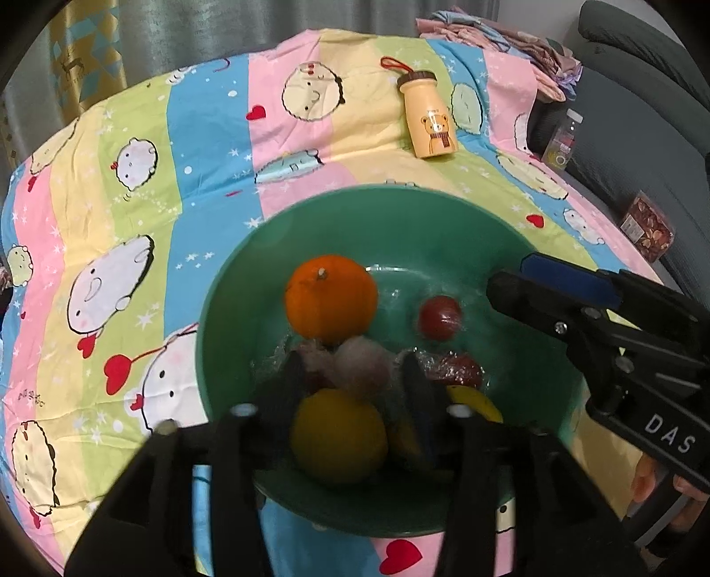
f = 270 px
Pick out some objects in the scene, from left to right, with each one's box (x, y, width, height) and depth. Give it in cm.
1. green plastic bowl: [197, 186, 386, 352], 20.7 cm
2. orange fruit: [284, 255, 94, 90], 16.5 cm
3. yellow lemon: [290, 388, 98, 96], 11.5 cm
4. yellow bottle: [398, 71, 60, 87], 32.5 cm
5. red round fruit: [418, 295, 44, 46], 15.4 cm
6. red round fruit: [432, 352, 51, 37], 15.2 cm
7. yellow lemon: [447, 385, 56, 38], 11.9 cm
8. clear plastic bottle: [543, 109, 40, 61], 43.1 cm

